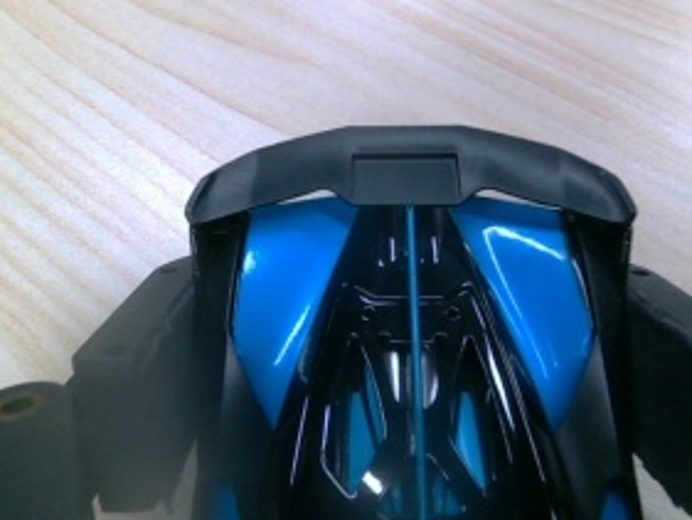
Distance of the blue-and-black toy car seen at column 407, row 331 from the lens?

73mm

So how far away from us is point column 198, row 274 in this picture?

79mm

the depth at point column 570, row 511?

66mm

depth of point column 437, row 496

68mm

